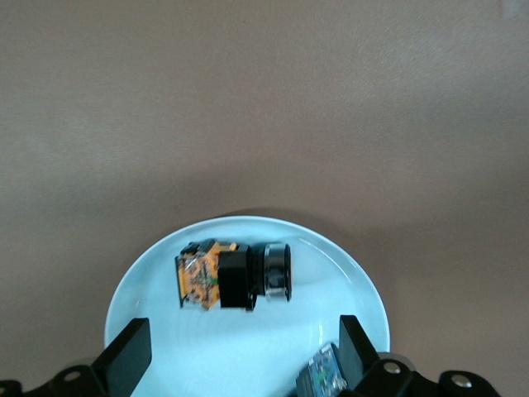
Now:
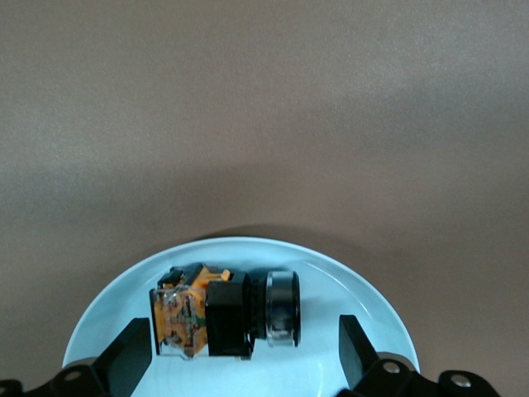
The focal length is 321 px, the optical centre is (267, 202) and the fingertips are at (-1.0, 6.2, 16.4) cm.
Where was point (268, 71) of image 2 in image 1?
[265, 86]
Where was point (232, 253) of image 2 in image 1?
[238, 230]
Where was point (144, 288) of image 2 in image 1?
[168, 258]
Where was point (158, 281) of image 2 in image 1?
[180, 251]
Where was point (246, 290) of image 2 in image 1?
[249, 258]
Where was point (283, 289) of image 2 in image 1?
[278, 257]
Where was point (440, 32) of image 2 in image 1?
[400, 54]
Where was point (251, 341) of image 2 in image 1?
[253, 298]
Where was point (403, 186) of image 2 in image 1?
[374, 176]
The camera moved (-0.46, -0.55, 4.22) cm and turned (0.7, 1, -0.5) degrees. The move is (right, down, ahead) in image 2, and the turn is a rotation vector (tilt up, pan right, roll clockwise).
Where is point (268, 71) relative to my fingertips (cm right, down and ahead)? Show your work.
In image 1: (265, 86)
Lens distortion: small
Without the rotation = (265, 86) rotated by (-0.7, -1, 0.5) degrees = (260, 90)
Parallax in y = 90 - 71 = 19 px
Pixels from centre = 90 - 202 = -112 px
Depth = (focal length * move down - pixels from centre * move ahead) / parallax = (321 * (-0.55) - (-112) * 4.22) / 19 = (-176.55 - (-472.64)) / 19 = 296.09 / 19 = 15.6 cm
Right of the camera = (x - centre x) * depth / focal length = (268 - 267) * 15.6 / 321 = 0.0 cm
Down from the camera = (y - centre y) * depth / focal length = (71 - 202) * 15.6 / 321 = -6.4 cm
From the fingertips = (right, down, depth) - fingertips = (0.0, -6.4, 15.6) - (-1.0, 6.2, 16.4) = (1.0, -12.6, -0.8) cm
Between the fingers? no
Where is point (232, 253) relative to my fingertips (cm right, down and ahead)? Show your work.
In image 1: (238, 230)
Lens distortion: small
Without the rotation = (238, 230) rotated by (-0.7, -1, 0.5) degrees = (232, 234)
Parallax in y = 234 - 253 = -19 px
Pixels from centre = 234 - 202 = 32 px
Depth = (focal length * move down - pixels from centre * move ahead) / parallax = (321 * (-0.55) - 32 * 4.22) / (-19) = (-176.55 - 135.04) / (-19) = -311.59 / (-19) = 16.4 cm
Right of the camera = (x - centre x) * depth / focal length = (232 - 267) * 16.4 / 321 = -1.8 cm
Down from the camera = (y - centre y) * depth / focal length = (253 - 202) * 16.4 / 321 = 2.6 cm
From the fingertips = (right, down, depth) - fingertips = (-1.8, 2.6, 16.4) - (-1.0, 6.2, 16.4) = (-0.8, -3.6, 0.0) cm
Between the fingers? no
